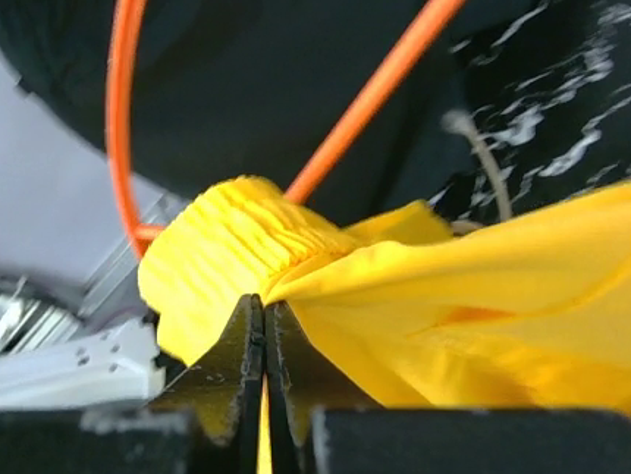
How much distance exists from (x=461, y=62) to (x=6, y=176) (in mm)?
547

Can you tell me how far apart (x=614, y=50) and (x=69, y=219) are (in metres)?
0.673

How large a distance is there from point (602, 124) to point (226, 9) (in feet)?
1.084

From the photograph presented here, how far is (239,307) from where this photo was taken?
0.130 m

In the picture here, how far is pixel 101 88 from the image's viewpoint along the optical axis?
342mm

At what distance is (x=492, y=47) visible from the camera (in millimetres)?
586

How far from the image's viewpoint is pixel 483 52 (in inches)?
23.23

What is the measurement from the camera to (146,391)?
502 mm

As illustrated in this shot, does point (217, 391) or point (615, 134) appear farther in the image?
point (615, 134)

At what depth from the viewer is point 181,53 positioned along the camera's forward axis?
38.5 centimetres

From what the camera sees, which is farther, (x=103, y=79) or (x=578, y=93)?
(x=578, y=93)

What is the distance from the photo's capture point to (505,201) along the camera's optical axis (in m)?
0.536

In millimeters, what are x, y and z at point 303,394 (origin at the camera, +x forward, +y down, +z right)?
(84, 23, -2)

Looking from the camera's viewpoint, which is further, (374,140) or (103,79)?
(374,140)

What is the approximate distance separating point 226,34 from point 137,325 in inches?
10.84

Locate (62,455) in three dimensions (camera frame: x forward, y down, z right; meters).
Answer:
(0.032, 0.013, -0.015)

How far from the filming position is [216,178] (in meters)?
0.426

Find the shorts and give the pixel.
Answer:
(501, 297)
